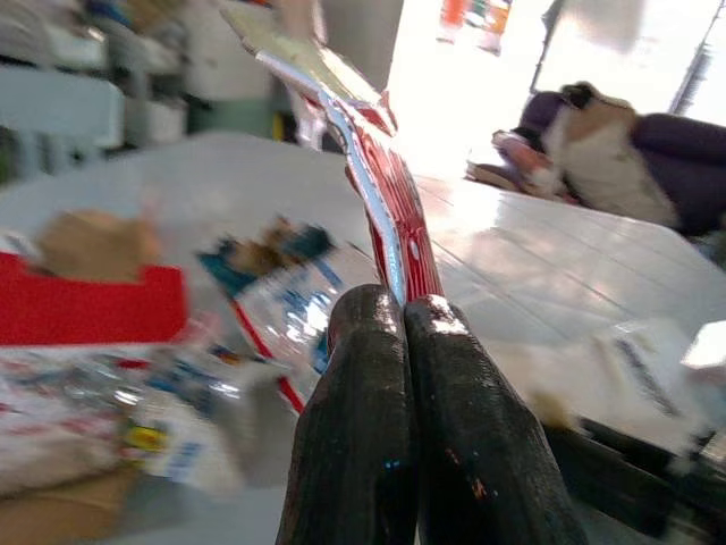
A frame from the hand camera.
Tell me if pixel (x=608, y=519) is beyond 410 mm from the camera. No
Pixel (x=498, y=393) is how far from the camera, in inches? 2.5 in
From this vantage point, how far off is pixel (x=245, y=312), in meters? 0.246 m
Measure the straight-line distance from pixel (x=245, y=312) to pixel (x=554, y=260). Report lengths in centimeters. 39.0 cm
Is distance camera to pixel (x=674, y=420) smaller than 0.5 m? Yes
